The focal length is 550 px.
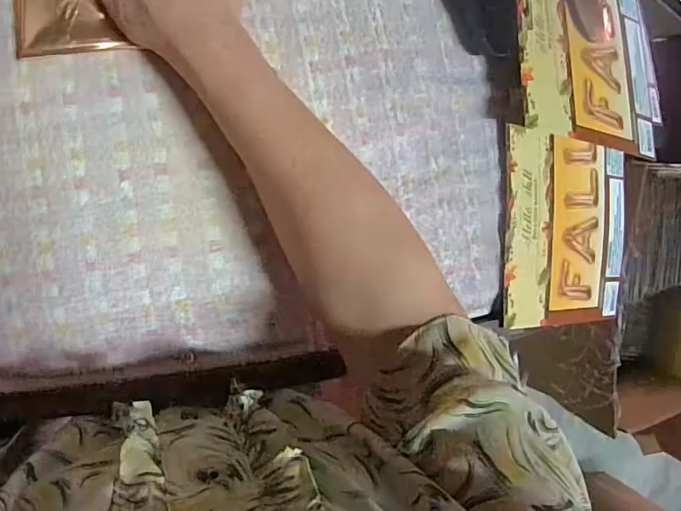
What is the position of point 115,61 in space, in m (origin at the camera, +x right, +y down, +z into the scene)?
(-0.141, -0.131, 0.324)

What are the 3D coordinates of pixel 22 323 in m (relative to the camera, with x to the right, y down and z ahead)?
(-0.203, 0.045, 0.309)

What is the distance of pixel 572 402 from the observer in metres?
0.905

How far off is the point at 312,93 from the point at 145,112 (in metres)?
0.118

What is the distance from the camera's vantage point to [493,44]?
43.0cm

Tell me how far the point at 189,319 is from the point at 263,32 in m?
0.208

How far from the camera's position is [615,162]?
0.488 m

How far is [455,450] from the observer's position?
259mm

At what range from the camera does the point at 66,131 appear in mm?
317

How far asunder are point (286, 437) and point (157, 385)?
11.2 centimetres

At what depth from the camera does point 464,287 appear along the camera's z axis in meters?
0.435

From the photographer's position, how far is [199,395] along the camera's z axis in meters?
0.340

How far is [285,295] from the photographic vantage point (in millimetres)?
380

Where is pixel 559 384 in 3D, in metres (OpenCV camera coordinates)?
(0.421, 0.224, 0.942)

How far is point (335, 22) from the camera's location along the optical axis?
14.98 inches
